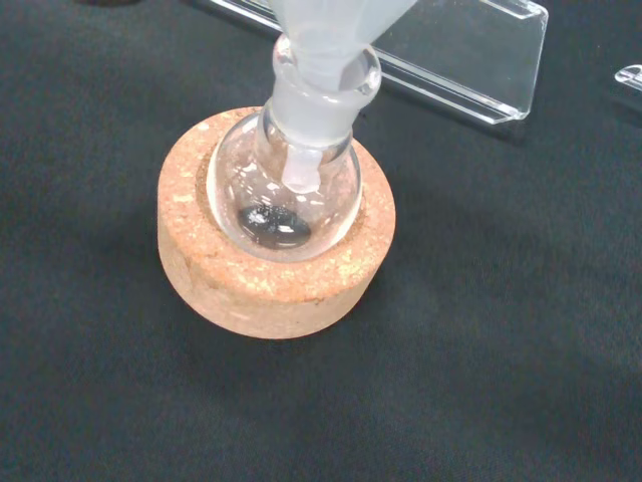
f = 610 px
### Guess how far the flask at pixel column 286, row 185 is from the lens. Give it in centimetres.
Looks like 17.9 cm.

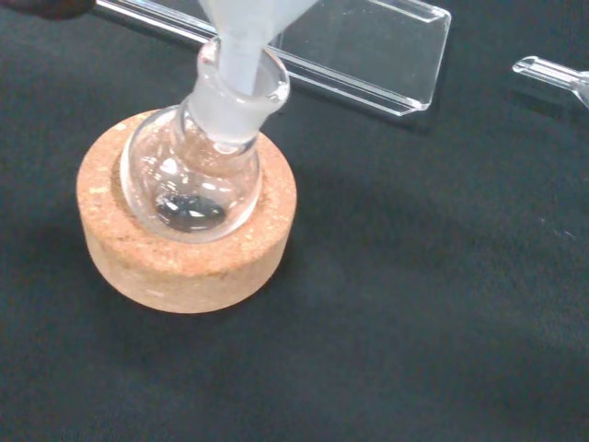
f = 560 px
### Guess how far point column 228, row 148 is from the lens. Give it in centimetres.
Looks like 17.8 cm.

